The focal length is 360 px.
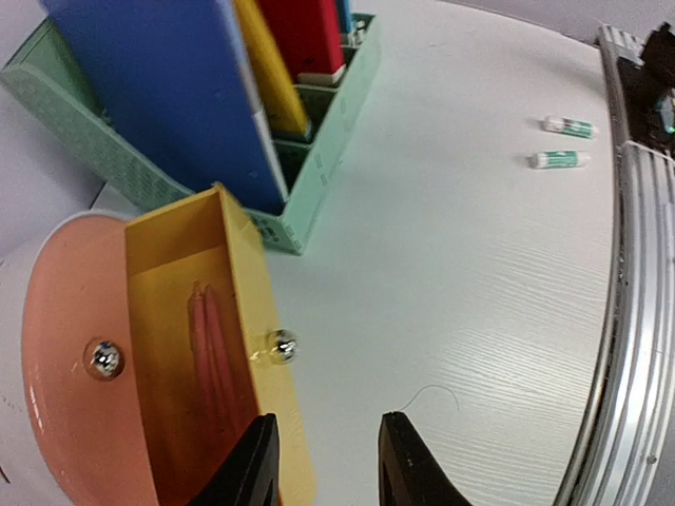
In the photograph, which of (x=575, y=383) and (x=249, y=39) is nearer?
(x=249, y=39)

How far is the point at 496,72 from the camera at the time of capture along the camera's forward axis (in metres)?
0.459

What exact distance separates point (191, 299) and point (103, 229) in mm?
100

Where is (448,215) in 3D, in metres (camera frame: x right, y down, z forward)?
(0.136, -0.035, 0.386)

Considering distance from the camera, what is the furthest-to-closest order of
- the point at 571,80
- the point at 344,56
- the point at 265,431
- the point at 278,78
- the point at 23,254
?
the point at 571,80 → the point at 344,56 → the point at 278,78 → the point at 23,254 → the point at 265,431

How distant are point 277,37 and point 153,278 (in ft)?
0.873

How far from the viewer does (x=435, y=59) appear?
48.1 cm

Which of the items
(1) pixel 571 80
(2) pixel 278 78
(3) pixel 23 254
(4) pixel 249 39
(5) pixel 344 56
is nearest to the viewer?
(3) pixel 23 254

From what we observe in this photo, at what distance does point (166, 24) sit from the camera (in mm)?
178

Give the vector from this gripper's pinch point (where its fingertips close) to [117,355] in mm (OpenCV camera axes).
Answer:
(-113, 6, 73)

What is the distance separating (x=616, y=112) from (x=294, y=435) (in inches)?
23.97

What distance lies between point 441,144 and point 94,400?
0.434m

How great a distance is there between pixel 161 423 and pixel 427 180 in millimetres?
371

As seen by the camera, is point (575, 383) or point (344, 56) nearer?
point (575, 383)

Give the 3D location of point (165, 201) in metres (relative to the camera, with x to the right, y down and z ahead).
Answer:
(-0.187, -0.052, 0.383)

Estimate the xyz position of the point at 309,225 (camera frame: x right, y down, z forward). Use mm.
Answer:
(-19, -24, 387)

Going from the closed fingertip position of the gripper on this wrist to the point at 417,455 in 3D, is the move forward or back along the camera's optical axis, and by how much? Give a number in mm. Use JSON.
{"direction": "back", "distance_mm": 25}

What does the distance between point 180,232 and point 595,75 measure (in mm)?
650

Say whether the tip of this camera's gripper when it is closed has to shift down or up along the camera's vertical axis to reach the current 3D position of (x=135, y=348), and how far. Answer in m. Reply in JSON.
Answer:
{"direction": "down", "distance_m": 0.035}

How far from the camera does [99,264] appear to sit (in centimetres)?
18.8

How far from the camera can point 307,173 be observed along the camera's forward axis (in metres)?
0.339

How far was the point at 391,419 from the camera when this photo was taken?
86mm

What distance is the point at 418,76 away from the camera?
1.548 feet

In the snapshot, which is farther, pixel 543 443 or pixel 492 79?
pixel 492 79

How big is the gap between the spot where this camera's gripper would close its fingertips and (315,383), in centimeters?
26.1

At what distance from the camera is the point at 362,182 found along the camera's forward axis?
16.42 inches

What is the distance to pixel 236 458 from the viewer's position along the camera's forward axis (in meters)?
0.069
